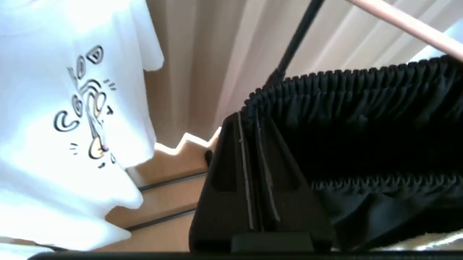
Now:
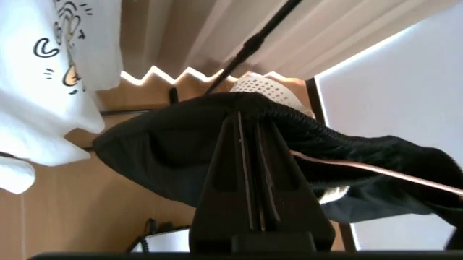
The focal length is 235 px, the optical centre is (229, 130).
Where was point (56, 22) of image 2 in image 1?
[75, 95]
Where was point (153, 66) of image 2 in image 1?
[186, 133]
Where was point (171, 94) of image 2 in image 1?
[206, 157]
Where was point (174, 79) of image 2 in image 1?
[208, 142]
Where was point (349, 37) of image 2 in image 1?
[376, 60]
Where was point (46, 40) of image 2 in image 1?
[65, 113]
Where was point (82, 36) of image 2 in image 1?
[110, 112]
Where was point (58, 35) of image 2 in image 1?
[78, 108]
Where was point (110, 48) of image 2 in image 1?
[139, 119]
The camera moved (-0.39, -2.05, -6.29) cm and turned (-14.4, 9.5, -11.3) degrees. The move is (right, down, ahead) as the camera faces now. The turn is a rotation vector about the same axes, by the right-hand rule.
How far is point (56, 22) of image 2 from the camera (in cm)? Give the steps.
In image 1: (75, 95)
Lens distortion: small
Without the rotation = (75, 95) rotated by (14.4, -9.5, 11.3) degrees = (11, -22)
Parallax in x = 11 - 56 = -45 px
Pixels from centre = 11 - 229 = -218 px
Depth = (focal length · move right - pixels from centre · move ahead) / parallax = (235 · (-0.39) - (-218) · (-6.29)) / (-45) = (-91.65 - 1371.22) / (-45) = -1462.87 / (-45) = 32.5 cm
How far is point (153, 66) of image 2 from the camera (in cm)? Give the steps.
In image 1: (186, 133)
Lens distortion: small
Without the rotation = (186, 133) rotated by (14.4, -9.5, 11.3) degrees = (148, 58)
Parallax in y = 58 - 66 = -8 px, too small to triangulate
Depth ≈ 124.7 cm
